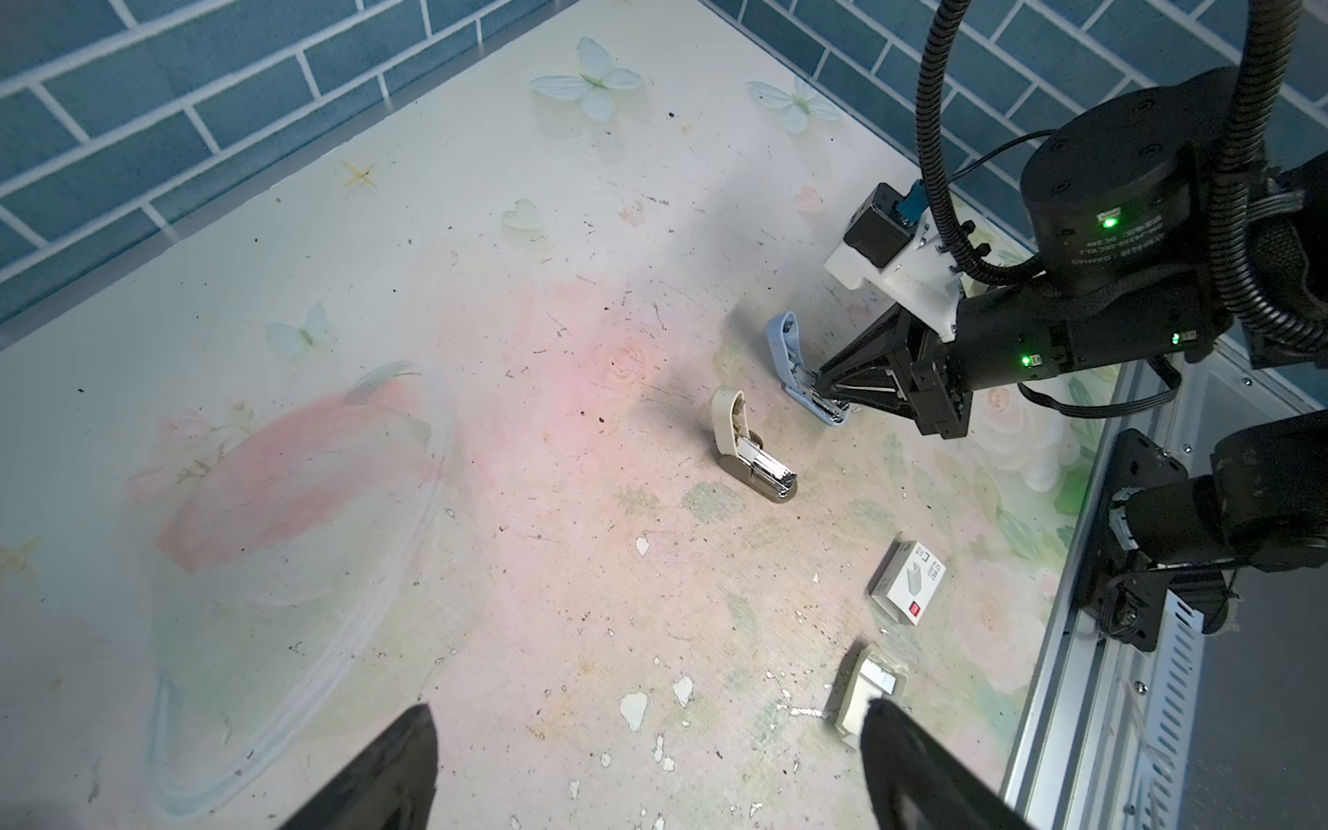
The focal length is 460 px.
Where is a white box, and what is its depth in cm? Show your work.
Location: (910, 580)
Edge pixels: (890, 615), (927, 549)
Size in pixels = √((927 - 890)² + (615 - 549)²) = 76 px
True size ≈ 5.8 cm
Distance = focal length × true size / size in pixels = 460 × 5.8 / 76 = 35.1 cm
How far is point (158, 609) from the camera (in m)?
0.27
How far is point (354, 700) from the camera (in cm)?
27.8
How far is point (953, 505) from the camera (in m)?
0.41
